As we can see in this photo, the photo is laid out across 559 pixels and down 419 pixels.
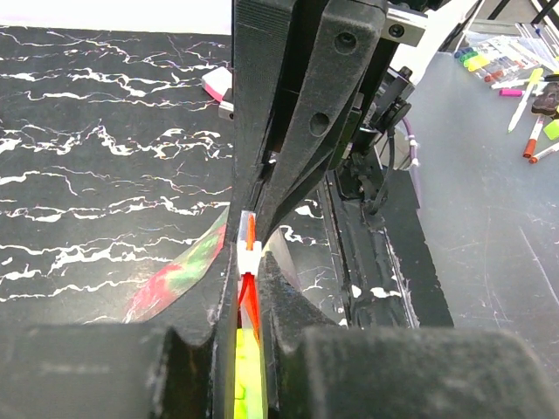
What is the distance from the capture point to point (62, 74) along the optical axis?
532 mm

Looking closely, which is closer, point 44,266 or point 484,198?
point 44,266

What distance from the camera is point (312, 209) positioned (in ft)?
1.659

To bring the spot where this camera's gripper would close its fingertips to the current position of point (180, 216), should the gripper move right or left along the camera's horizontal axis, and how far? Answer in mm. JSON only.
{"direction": "left", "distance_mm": 111}

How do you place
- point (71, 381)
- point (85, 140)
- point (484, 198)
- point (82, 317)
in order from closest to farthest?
point (71, 381) < point (82, 317) < point (85, 140) < point (484, 198)

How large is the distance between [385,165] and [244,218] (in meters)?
0.460

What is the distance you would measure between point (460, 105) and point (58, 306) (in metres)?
0.681

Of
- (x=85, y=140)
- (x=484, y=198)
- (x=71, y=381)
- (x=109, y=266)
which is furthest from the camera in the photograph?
(x=484, y=198)

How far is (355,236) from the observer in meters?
0.500

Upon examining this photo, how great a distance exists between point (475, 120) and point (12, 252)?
71.1 centimetres

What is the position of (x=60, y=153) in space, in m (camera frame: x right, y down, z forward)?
(-0.284, -0.073, 0.470)

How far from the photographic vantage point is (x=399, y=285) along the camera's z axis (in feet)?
1.577

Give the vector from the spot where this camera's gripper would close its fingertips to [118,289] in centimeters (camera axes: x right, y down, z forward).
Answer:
(-16.6, 6.8, 25.6)

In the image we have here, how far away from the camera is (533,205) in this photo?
1.941 ft

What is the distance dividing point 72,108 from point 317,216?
14.55 inches

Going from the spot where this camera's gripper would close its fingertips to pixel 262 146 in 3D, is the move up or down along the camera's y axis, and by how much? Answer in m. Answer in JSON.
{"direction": "up", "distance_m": 0.048}

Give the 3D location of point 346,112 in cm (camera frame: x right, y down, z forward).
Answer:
(2.7, -4.0, 15.8)

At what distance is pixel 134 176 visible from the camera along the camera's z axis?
1.560 ft

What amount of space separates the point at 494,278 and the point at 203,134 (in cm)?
43.8

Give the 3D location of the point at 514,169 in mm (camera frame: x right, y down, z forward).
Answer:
(373, -63, 622)

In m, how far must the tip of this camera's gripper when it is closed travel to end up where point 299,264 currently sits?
0.321

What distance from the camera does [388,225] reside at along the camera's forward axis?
51.5cm

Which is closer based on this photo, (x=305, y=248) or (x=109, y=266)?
(x=109, y=266)

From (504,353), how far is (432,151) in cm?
61.9

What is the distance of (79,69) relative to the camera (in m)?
0.543

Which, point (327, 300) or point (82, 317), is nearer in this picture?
point (82, 317)

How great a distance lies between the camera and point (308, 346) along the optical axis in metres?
0.034
